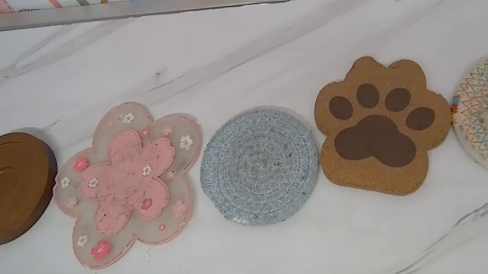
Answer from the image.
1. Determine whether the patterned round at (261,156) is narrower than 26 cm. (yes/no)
yes
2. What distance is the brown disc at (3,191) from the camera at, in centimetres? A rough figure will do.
roughly 38 cm
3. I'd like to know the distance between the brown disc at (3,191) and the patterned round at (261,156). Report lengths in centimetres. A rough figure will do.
roughly 27 cm
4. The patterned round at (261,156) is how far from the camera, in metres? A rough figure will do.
roughly 0.34 m
